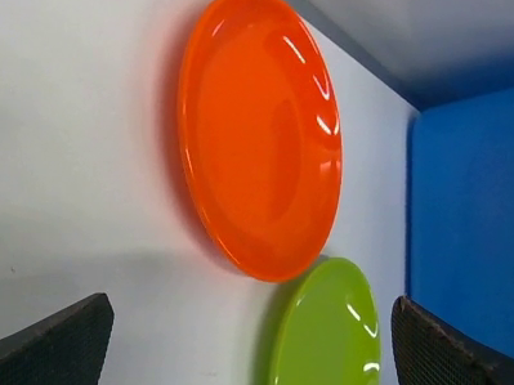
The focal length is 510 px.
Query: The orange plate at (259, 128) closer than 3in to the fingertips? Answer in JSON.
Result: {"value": false}
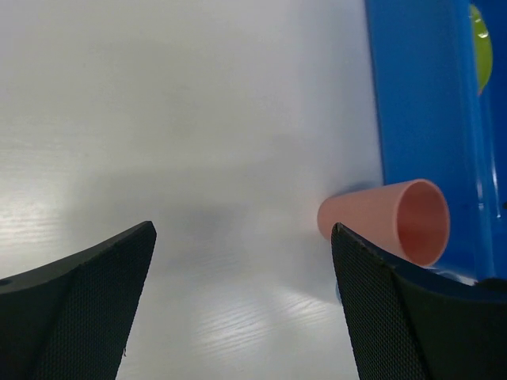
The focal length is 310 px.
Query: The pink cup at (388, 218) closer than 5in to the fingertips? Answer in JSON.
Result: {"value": false}
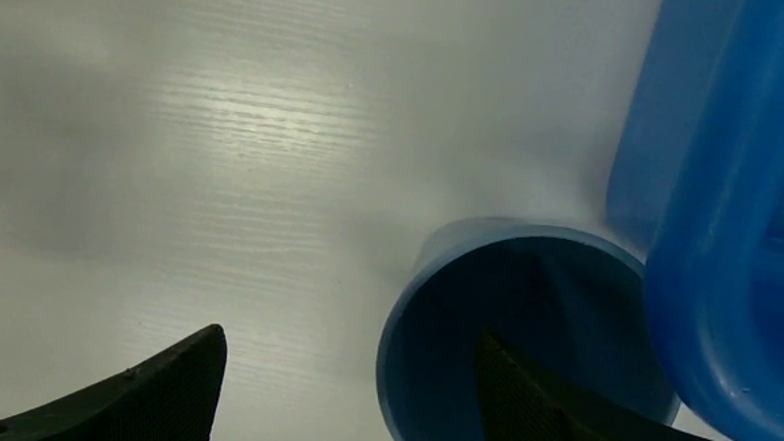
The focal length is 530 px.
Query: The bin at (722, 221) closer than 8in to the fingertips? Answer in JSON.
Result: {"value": true}
